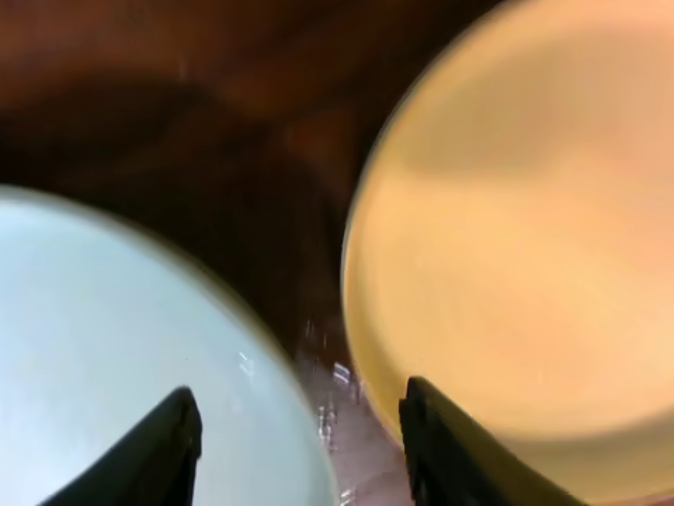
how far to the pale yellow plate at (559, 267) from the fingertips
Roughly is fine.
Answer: approx 13 centimeters
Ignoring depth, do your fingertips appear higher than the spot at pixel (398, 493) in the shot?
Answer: yes
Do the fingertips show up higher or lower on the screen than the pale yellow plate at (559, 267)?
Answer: lower
